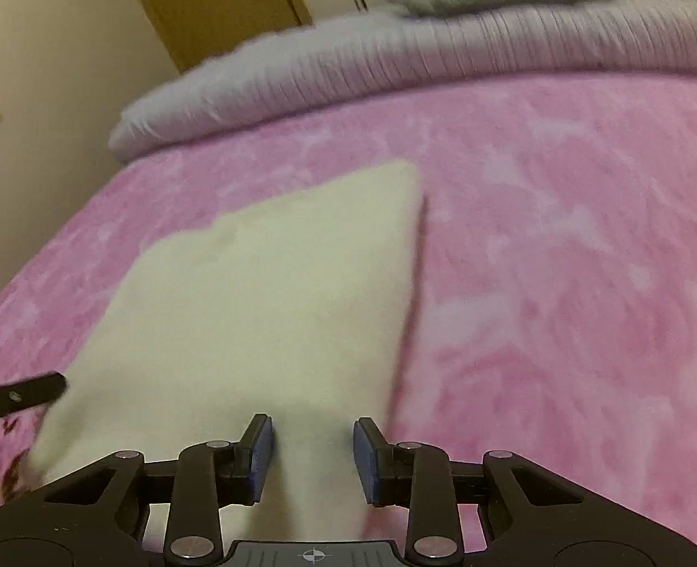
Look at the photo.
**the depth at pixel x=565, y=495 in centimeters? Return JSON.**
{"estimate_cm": 6.9}

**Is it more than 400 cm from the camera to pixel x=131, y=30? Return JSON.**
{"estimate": false}

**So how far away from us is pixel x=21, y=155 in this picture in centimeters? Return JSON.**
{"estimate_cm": 130.1}

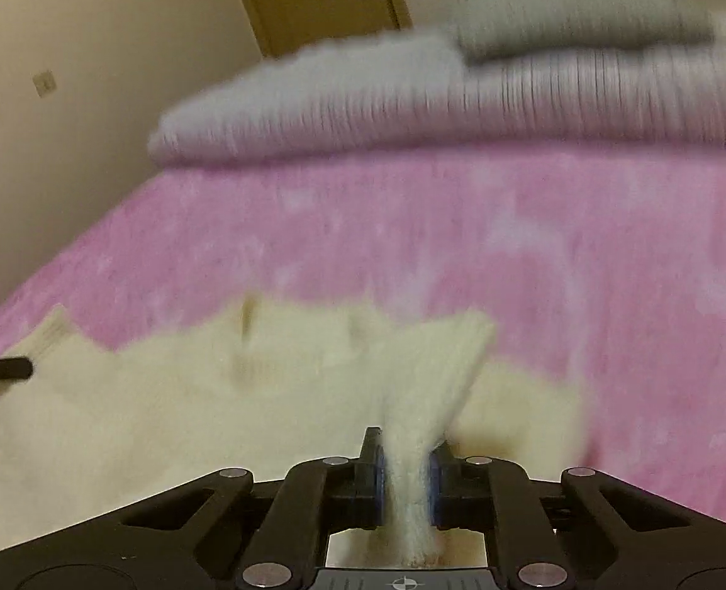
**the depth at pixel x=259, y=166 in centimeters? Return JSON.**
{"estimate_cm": 87.3}

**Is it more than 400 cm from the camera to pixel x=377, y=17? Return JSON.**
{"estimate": false}

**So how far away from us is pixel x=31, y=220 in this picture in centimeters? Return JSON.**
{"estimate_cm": 149.4}

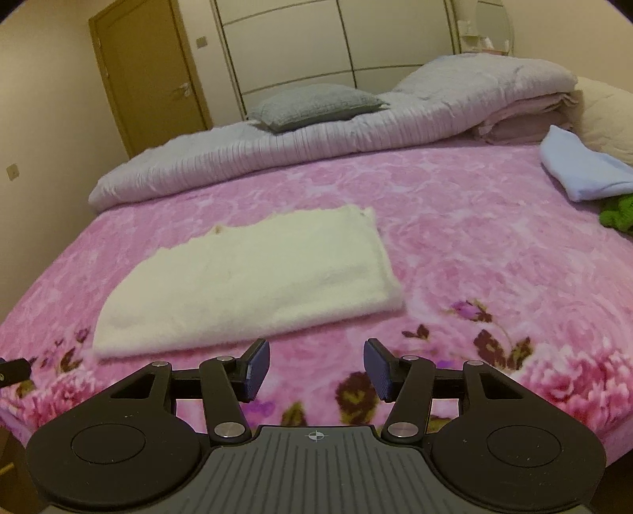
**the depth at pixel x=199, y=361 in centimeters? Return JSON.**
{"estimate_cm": 33.4}

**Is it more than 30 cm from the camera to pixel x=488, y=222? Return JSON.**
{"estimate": true}

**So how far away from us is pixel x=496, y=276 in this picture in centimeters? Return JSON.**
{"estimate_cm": 34.3}

